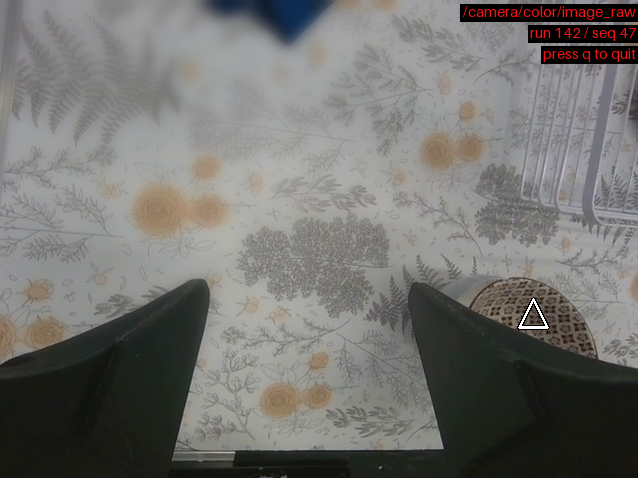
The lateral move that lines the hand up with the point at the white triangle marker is twenty-one centimetres to the right.
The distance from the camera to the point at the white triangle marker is thirty-seven centimetres.
